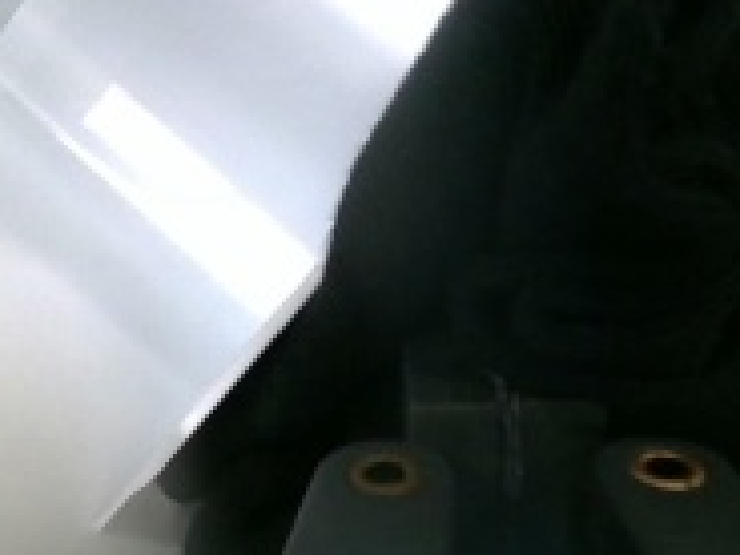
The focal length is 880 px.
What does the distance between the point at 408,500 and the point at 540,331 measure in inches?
1.03

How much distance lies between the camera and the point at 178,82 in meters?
0.13

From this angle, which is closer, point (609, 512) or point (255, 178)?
point (609, 512)

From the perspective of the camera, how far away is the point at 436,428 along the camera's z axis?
0.269ft

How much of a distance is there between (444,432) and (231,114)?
0.219 ft

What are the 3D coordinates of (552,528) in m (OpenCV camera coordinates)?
(0.017, 0.024, 0.082)

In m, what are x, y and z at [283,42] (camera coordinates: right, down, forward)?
(-0.012, -0.034, 0.126)

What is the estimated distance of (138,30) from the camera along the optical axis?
0.13 metres

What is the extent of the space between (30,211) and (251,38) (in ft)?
0.13

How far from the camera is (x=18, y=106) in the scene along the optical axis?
13.2cm

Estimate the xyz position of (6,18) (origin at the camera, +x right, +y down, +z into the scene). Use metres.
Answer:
(-0.053, -0.038, 0.129)

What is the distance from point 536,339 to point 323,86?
57 mm

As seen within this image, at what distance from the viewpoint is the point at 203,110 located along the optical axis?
0.425 ft

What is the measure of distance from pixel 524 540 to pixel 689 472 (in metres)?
0.02

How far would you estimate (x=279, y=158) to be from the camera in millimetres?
130

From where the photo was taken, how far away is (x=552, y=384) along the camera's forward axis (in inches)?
3.41

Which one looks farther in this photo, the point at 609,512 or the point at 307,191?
the point at 307,191

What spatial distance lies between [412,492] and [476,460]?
0.048 feet

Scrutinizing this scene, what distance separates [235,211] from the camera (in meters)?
0.13

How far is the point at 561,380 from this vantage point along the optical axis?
0.284ft
